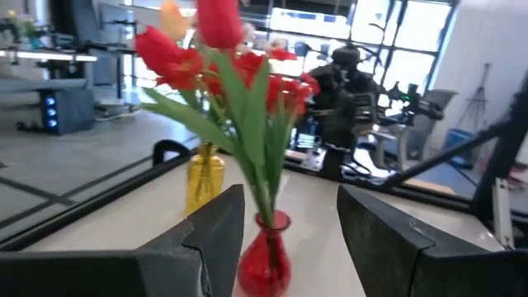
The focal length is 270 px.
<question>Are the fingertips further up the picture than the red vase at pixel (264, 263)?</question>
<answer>Yes</answer>
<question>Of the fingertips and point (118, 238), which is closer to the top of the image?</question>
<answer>The fingertips</answer>
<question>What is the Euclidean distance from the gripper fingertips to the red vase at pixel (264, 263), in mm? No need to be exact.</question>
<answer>Roughly 233 mm</answer>
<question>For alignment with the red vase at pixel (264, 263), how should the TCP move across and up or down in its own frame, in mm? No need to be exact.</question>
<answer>Left by 13 mm, then down by 176 mm</answer>
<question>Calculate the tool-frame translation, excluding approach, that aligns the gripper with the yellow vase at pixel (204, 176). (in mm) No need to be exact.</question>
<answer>Left by 116 mm, then down by 139 mm</answer>
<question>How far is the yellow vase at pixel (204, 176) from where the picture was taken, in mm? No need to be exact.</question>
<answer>Roughly 450 mm</answer>
